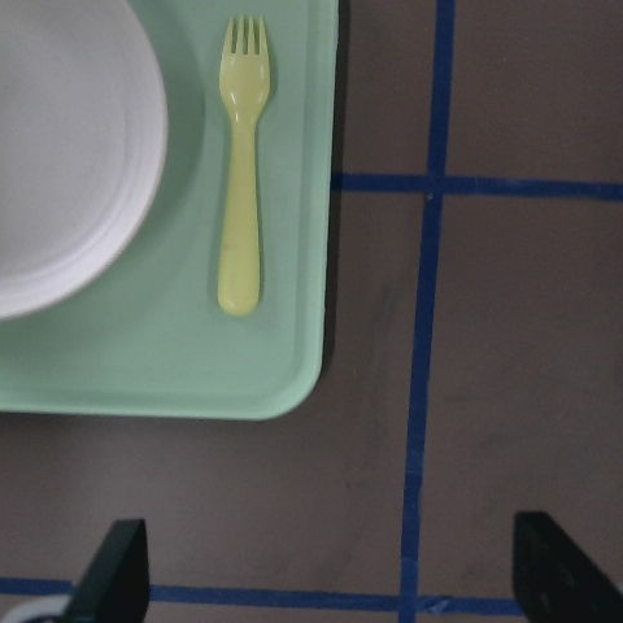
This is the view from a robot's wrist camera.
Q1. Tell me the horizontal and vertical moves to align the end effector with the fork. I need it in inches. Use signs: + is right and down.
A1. [-1.3, -6.8]

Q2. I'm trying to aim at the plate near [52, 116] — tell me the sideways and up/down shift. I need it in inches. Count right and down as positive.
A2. [-5.3, -5.7]

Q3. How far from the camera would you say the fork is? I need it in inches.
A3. 12.3

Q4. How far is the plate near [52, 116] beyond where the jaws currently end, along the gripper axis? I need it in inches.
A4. 6.7

